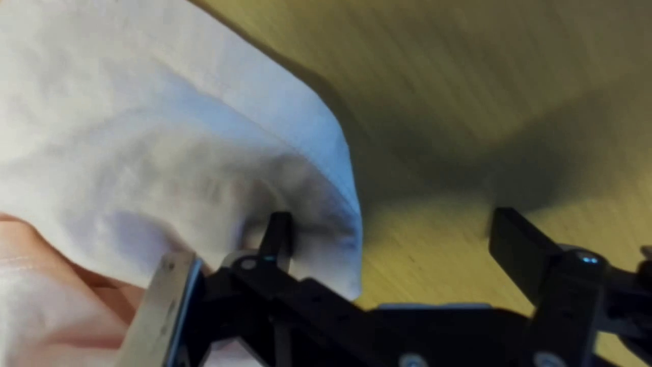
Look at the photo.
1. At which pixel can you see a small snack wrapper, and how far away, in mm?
I don't see a small snack wrapper.
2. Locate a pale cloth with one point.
(127, 76)
